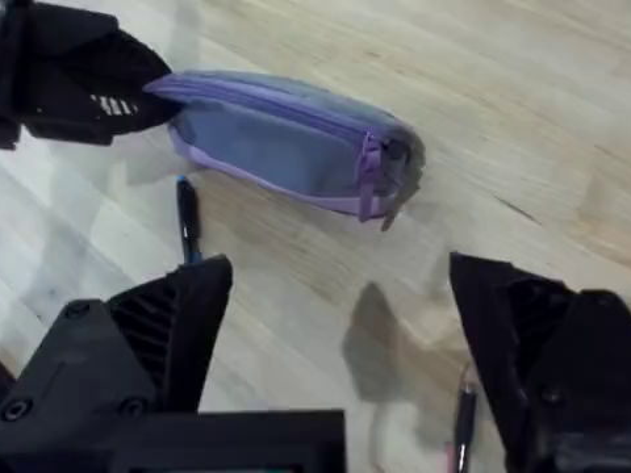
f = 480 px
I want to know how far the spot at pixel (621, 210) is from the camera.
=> Seen from the camera, the spot at pixel (621, 210) lies at a depth of 12 inches.
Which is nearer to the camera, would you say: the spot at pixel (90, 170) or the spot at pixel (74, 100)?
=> Weighing the spot at pixel (90, 170) against the spot at pixel (74, 100) for camera distance, the nearer is the spot at pixel (74, 100).
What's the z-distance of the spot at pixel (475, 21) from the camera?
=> From the viewpoint of this photo, the spot at pixel (475, 21) is 15 inches away.
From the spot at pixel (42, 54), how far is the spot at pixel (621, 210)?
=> The estimated distance from the spot at pixel (621, 210) to the spot at pixel (42, 54) is 16 inches.
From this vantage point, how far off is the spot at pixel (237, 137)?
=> From the viewpoint of this photo, the spot at pixel (237, 137) is 14 inches away.
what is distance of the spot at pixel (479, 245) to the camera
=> The camera is separated from the spot at pixel (479, 245) by 14 inches.
